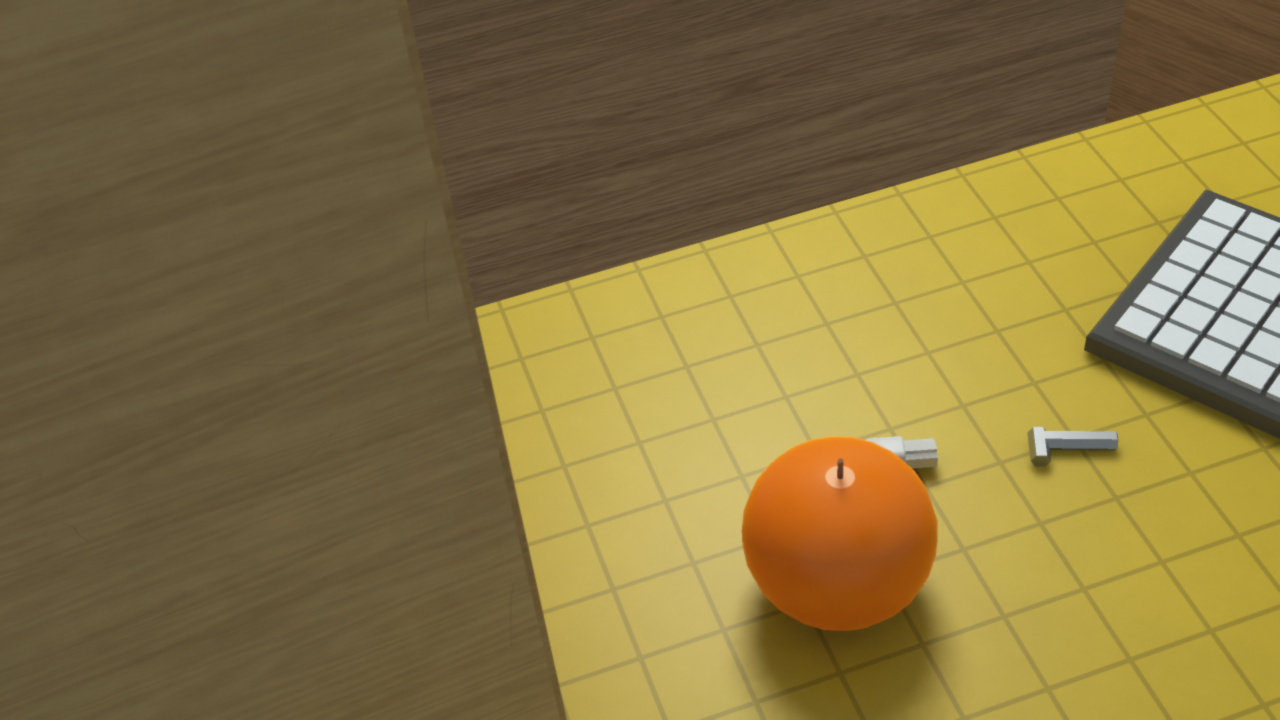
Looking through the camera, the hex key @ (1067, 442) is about 28.3 inches away.
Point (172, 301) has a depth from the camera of 15.4 inches.
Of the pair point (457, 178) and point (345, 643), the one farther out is point (457, 178).
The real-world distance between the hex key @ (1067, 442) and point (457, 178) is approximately 64.1 inches.
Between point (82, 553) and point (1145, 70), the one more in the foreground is point (82, 553).
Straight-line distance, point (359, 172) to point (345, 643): 7.4 inches.
